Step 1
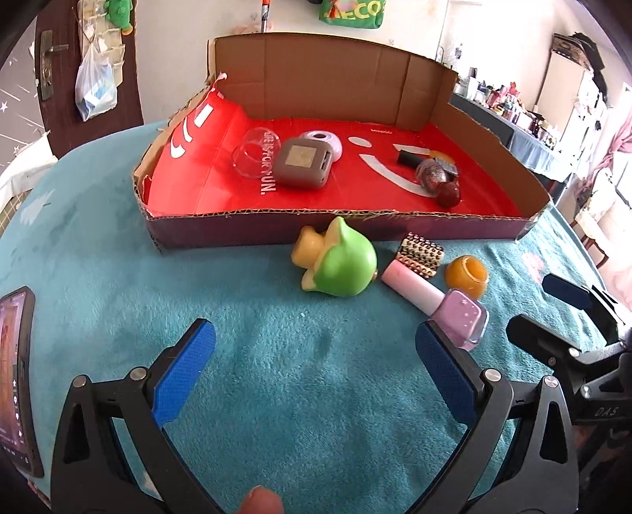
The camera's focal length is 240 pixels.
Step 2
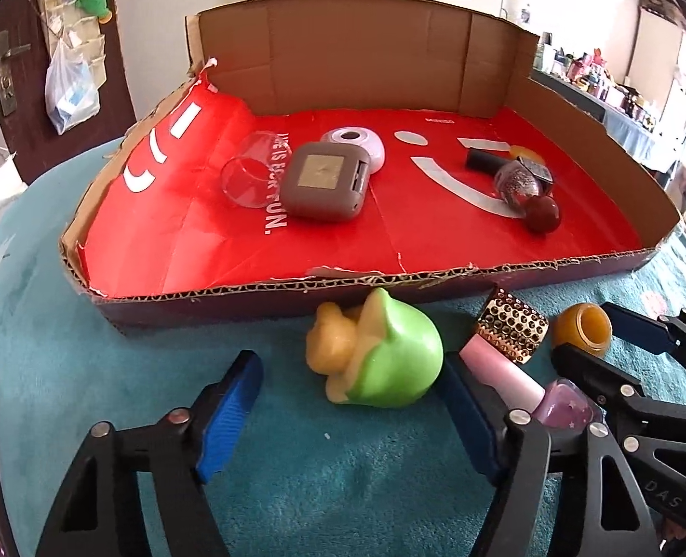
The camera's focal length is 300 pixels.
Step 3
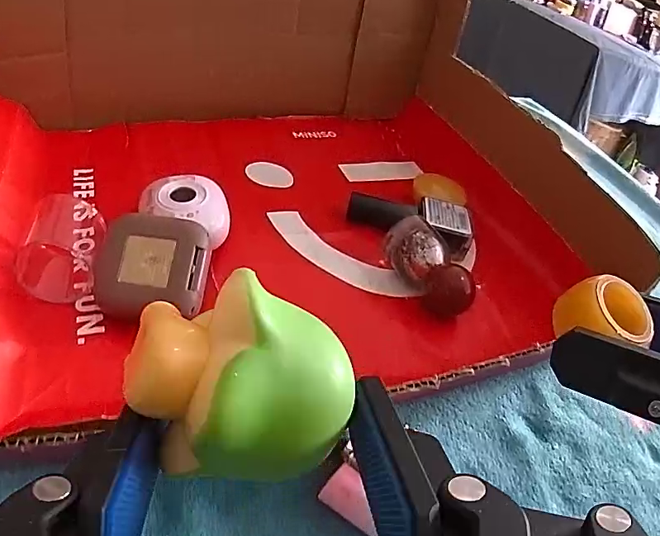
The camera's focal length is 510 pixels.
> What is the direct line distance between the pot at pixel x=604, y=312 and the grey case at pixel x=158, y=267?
0.17 m
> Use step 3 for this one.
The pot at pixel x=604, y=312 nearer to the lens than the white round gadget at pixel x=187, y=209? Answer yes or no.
Yes
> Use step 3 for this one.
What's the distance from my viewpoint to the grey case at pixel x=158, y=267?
0.21 m
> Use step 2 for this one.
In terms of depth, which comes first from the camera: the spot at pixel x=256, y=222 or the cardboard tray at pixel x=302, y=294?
The cardboard tray at pixel x=302, y=294
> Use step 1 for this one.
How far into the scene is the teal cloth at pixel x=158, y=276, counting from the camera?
0.14 m
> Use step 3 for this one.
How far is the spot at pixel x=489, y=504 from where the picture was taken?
0.08 m
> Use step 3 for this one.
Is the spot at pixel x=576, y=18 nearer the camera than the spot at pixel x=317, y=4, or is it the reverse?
The spot at pixel x=317, y=4
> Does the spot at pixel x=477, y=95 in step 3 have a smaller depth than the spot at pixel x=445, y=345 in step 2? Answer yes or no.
No
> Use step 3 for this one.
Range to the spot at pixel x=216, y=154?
0.33 m
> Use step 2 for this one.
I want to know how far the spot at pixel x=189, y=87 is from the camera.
0.19 m
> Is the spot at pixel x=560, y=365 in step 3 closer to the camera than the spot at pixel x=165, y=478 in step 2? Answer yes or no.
No
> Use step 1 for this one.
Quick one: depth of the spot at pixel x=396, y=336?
0.13 m
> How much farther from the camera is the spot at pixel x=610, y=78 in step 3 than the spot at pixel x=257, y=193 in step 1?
0.94 m
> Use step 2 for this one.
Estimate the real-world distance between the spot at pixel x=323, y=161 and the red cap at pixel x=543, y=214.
0.14 m
